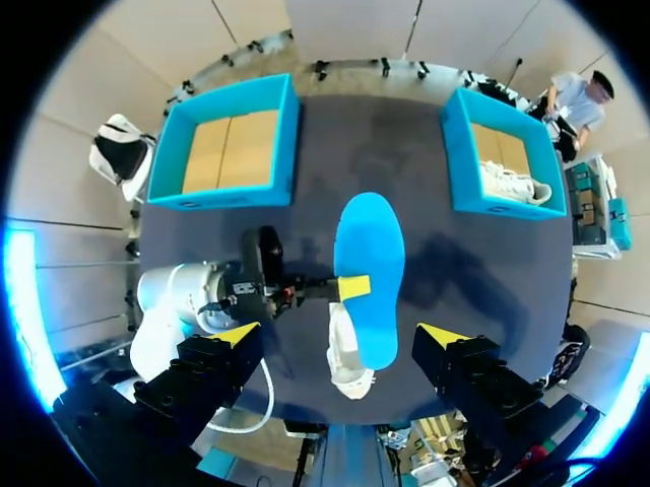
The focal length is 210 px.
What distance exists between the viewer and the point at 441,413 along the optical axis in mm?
488

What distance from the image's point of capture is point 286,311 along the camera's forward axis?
50.1cm

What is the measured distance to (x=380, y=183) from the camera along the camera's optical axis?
0.496 m

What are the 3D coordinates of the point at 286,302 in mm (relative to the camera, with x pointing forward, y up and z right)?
(236, -61, -60)

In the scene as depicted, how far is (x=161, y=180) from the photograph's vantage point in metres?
0.405

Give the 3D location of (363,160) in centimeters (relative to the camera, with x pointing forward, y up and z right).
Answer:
(49.6, 22.0, 5.8)

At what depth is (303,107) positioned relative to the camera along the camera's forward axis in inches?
19.68

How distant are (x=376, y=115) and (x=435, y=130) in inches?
6.78

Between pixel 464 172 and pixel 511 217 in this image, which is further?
pixel 511 217

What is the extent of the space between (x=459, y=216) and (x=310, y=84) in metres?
1.516

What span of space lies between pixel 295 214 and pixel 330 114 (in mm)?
297

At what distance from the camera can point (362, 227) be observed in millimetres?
257

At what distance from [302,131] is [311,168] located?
0.387 ft

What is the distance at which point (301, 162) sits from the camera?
1.639 feet

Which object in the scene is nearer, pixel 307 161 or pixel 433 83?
pixel 307 161

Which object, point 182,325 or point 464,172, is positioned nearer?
point 182,325

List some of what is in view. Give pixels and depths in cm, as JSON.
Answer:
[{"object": "insole", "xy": [371, 275], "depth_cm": 25.4}]

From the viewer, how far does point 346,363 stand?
0.402 meters
